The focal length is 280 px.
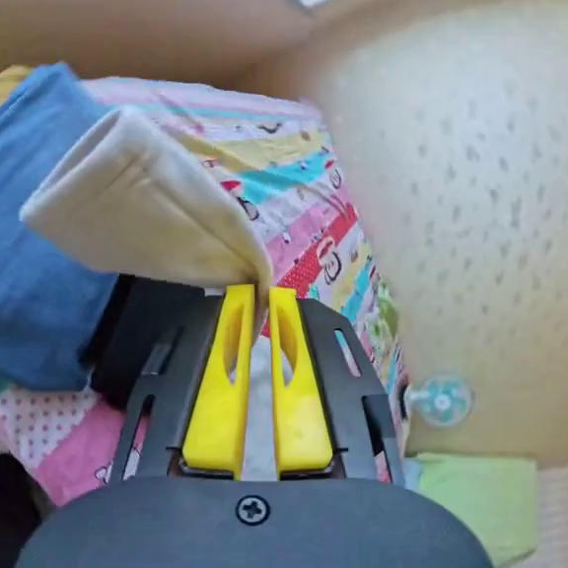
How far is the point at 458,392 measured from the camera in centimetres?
141.9

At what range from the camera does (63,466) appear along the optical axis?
26.5cm

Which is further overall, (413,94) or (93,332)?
(413,94)

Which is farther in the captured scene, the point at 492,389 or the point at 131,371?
the point at 492,389

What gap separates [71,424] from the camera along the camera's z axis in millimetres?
291

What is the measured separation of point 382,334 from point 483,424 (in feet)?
4.408

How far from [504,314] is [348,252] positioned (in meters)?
1.051

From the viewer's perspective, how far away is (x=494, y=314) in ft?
4.498

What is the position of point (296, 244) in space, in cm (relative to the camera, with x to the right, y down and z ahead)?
(4.2, -13.3, 91.7)

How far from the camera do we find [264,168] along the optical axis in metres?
0.846

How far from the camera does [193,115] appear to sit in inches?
24.56

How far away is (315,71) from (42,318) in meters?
1.653

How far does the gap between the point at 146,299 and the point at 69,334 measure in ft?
0.383

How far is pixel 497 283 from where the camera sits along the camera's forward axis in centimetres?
130.8

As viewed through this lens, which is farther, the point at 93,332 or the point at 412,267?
the point at 412,267

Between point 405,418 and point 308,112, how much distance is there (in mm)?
1899

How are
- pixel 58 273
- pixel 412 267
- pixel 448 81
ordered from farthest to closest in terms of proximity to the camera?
pixel 412 267 > pixel 448 81 > pixel 58 273

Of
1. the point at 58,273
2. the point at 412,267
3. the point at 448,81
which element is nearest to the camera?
the point at 58,273

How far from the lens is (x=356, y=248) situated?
4.586 feet

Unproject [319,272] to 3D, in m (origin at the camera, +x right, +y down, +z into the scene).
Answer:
(0.133, -0.042, 1.017)

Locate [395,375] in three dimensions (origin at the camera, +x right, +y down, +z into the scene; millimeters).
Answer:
(694, 554, 1578)

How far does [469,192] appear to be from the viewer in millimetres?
1210

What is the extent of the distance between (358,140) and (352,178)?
216 millimetres
